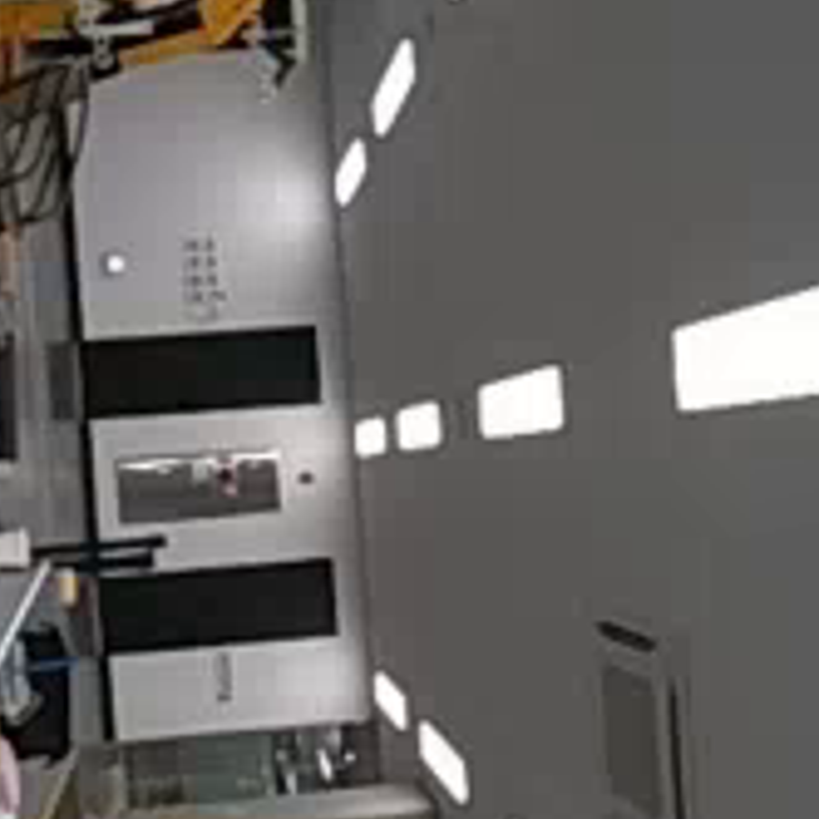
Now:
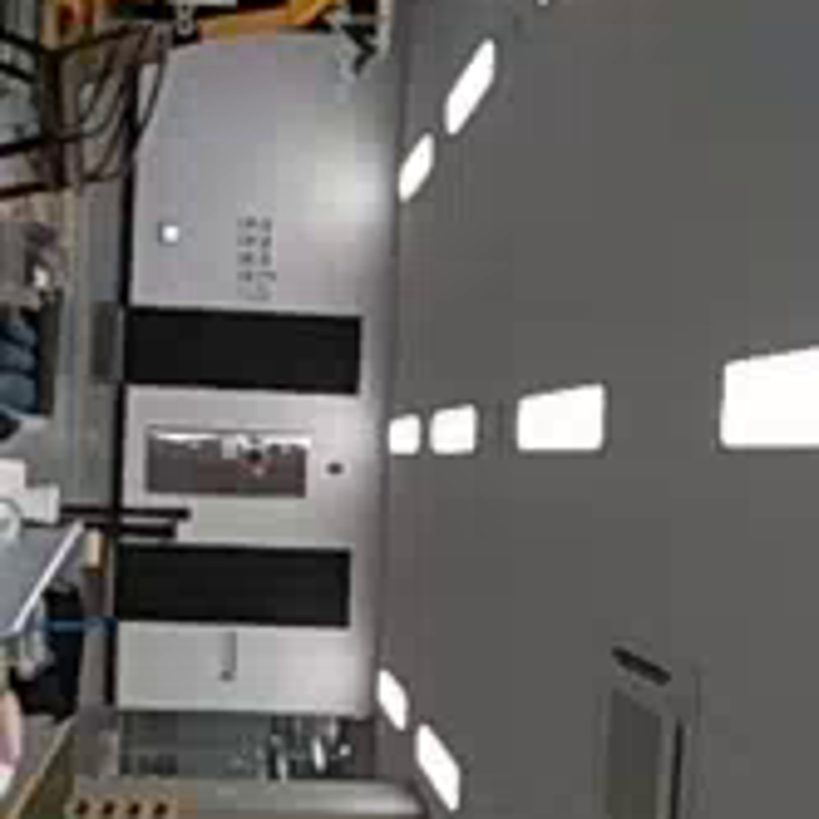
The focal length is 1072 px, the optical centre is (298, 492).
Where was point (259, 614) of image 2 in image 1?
[247, 632]
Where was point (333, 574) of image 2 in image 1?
[317, 584]
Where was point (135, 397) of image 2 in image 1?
[99, 431]
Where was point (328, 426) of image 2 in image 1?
[294, 438]
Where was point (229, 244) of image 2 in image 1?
[174, 268]
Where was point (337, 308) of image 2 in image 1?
[290, 319]
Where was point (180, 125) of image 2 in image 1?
[111, 157]
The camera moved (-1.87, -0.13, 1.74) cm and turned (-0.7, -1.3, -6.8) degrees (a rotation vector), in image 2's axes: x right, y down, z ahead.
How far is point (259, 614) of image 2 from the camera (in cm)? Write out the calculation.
Same point in image 1: (247, 632)
Lens distortion: small
Without the rotation = (247, 632) rotated by (0.7, 1.3, 6.8) degrees = (256, 613)
Parallax in x = 256 - 259 = -3 px, too small to triangulate
Depth ~ 795.7 cm
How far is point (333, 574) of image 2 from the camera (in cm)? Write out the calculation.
Same point in image 1: (317, 584)
Lens distortion: small
Without the rotation = (317, 584) rotated by (0.7, 1.3, 6.8) degrees = (331, 574)
Parallax in x = 331 - 333 = -2 px, too small to triangulate
Depth ~ 810.4 cm
